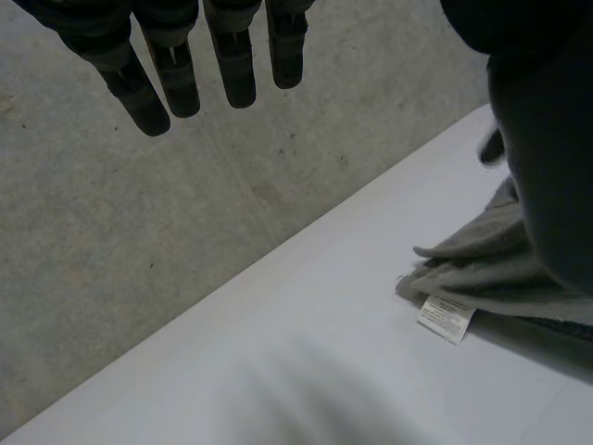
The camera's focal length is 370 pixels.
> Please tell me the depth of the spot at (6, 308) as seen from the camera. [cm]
53.1
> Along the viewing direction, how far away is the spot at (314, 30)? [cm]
72.3
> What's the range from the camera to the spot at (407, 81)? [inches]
32.6
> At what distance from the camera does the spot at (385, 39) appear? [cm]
79.7
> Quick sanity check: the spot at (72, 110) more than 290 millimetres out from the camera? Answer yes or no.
Yes.
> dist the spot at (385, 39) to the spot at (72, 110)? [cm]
63.7
